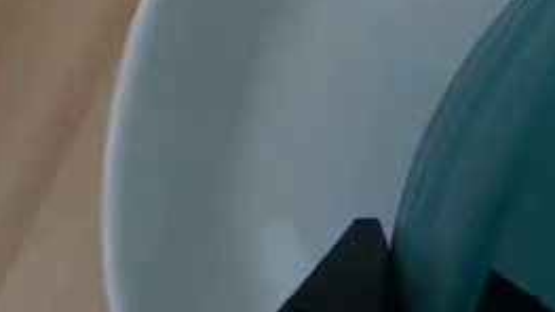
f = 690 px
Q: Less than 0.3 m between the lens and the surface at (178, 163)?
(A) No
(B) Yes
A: (B)
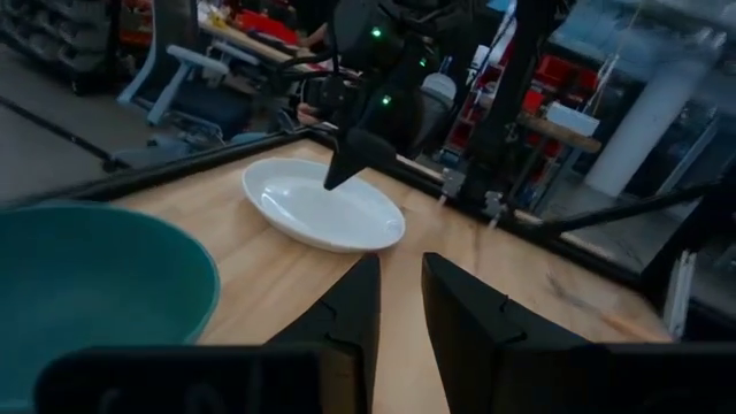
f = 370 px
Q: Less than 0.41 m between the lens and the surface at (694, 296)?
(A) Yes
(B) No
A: (B)
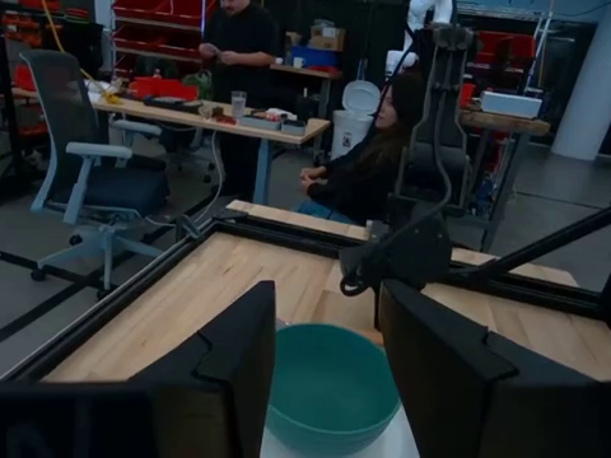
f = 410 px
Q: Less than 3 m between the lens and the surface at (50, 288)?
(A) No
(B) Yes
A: (B)
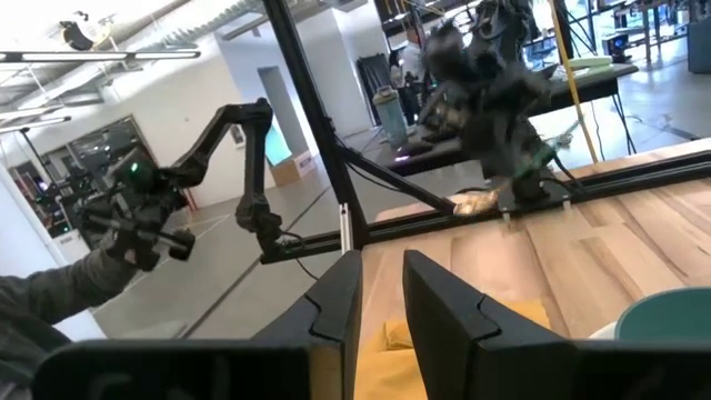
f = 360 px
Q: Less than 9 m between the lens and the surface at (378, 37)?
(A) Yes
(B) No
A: (A)
